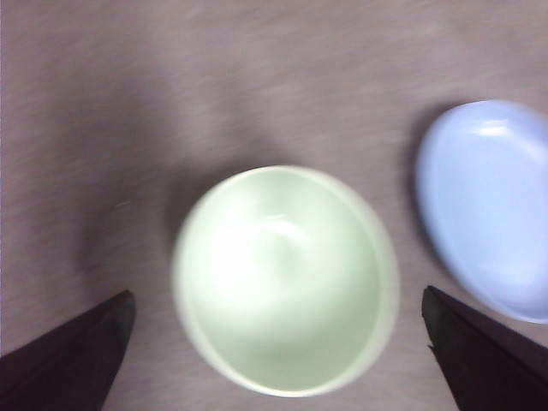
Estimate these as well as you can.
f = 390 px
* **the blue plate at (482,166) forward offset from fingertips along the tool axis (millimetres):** 254
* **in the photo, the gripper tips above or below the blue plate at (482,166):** below
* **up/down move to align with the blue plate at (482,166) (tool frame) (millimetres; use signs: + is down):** +23
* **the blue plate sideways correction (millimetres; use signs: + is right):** +190
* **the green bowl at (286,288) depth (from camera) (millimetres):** 284
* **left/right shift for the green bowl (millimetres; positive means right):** +3
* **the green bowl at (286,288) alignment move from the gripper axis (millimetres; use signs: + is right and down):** (+3, +85)
